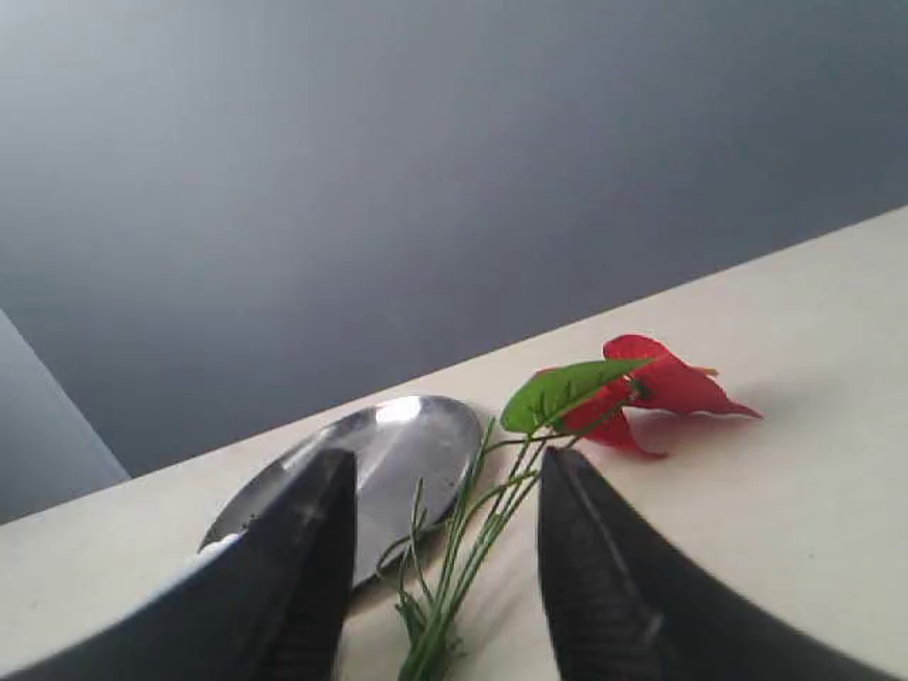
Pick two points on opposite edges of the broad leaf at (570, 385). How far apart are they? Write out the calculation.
Physical span: about 2.8 cm
Edge pixels: (559, 368), (582, 404)
Span in the image = sqrt((582 - 559)^2 + (404 - 368)^2) = 43 px
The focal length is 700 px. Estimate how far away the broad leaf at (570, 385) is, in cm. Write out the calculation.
Distance from the camera = focal length * physical span / span in the image = 700 * 2.8 / 43 = 45.6 cm
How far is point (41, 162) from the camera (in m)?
1.078
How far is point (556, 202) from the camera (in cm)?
93.8
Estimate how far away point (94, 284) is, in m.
1.169
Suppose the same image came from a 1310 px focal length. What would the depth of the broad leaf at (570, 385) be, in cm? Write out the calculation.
Distance from the camera = focal length * physical span / span in the image = 1310 * 2.8 / 43 = 85.3 cm
